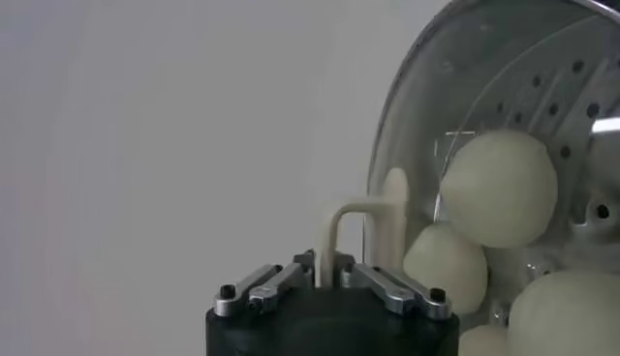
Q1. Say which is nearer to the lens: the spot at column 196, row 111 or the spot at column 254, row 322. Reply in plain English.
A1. Between the spot at column 196, row 111 and the spot at column 254, row 322, the one more in the foreground is the spot at column 254, row 322.

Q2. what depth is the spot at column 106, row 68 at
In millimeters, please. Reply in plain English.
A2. The distance between the camera and the spot at column 106, row 68 comes out to 466 millimeters.

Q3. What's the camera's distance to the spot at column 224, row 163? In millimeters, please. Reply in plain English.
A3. From the lens, the spot at column 224, row 163 is about 505 millimeters away.

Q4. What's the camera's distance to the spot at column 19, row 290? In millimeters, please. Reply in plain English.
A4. The distance between the camera and the spot at column 19, row 290 comes out to 507 millimeters.

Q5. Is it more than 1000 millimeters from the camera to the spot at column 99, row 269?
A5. no

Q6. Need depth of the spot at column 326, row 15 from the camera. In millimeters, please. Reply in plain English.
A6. From the lens, the spot at column 326, row 15 is about 490 millimeters away.

